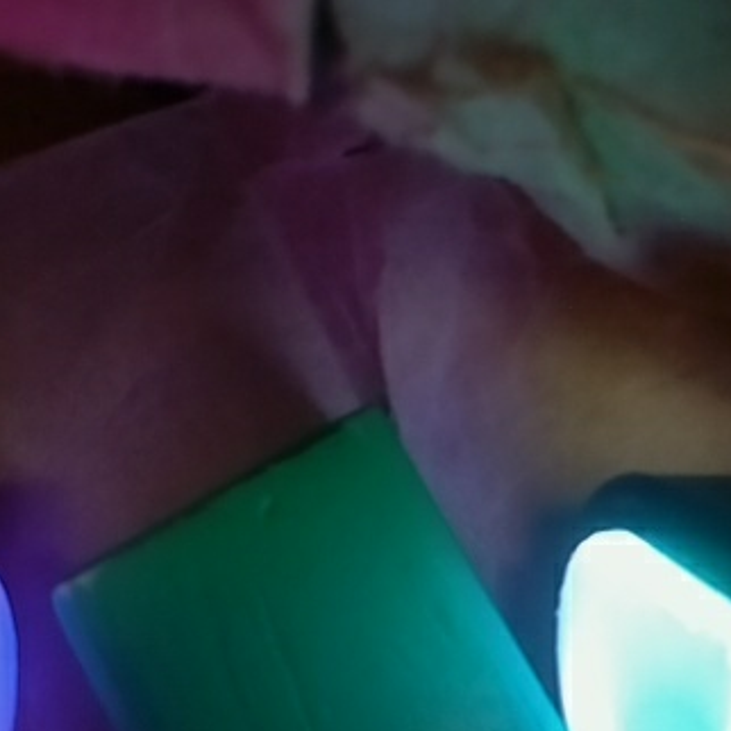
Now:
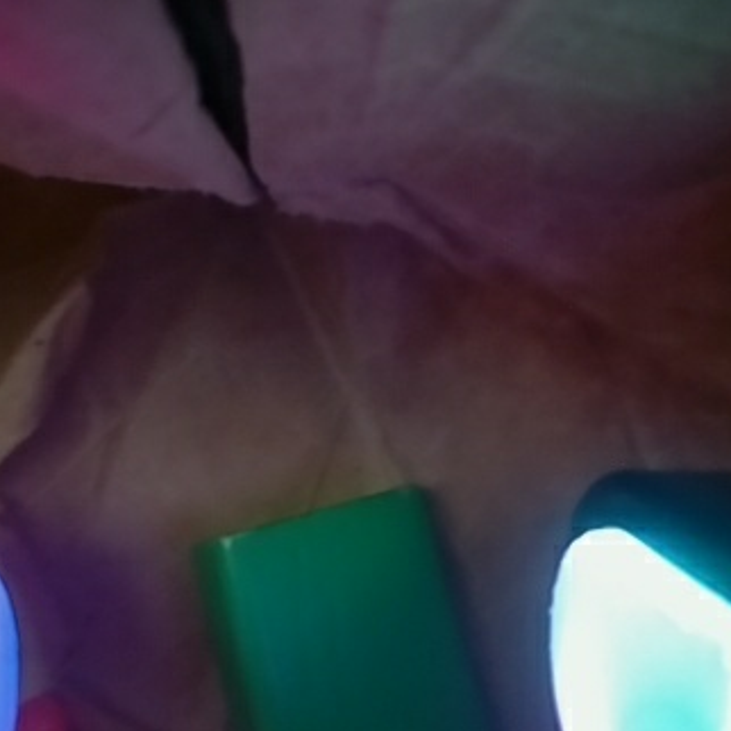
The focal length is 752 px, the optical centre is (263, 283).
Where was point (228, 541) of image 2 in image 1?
moved
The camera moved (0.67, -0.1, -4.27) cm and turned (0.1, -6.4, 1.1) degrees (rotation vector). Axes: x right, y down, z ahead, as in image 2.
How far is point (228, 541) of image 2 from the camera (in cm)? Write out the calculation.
Same point in image 1: it moved, so can't triangulate
Depth ≈ 9.2 cm
